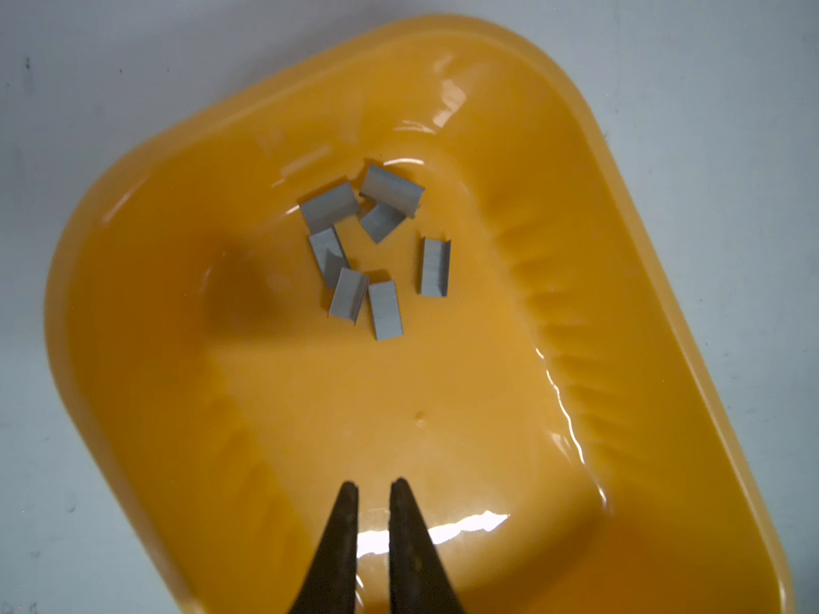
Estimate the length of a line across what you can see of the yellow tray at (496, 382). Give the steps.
Actual size ~ 16.6 cm
Edge pixels: (131, 523), (669, 284)
Size in pixels = sqrt((669 - 131)**2 + (523 - 284)**2) = 589 px
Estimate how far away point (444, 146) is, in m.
0.150
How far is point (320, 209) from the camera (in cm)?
15.0
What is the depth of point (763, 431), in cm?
19.2
